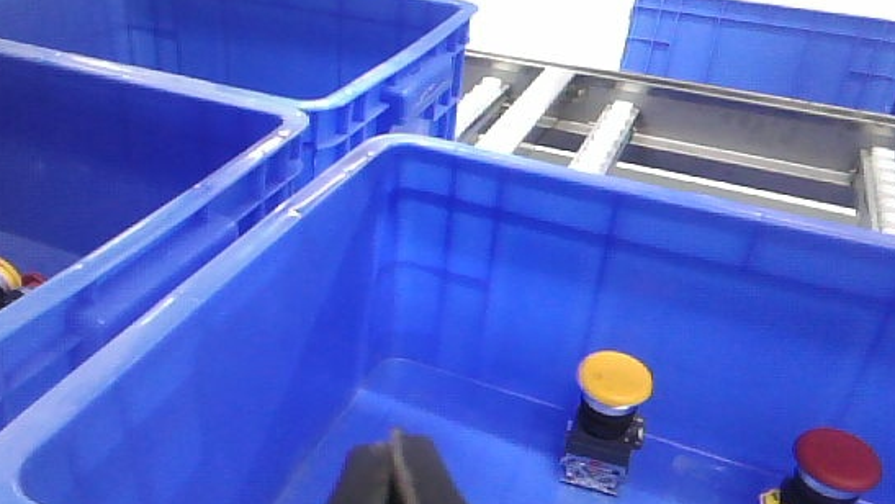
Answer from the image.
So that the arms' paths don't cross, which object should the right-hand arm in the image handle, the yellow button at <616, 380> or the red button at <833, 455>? the red button
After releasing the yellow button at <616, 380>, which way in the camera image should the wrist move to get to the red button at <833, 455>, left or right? right
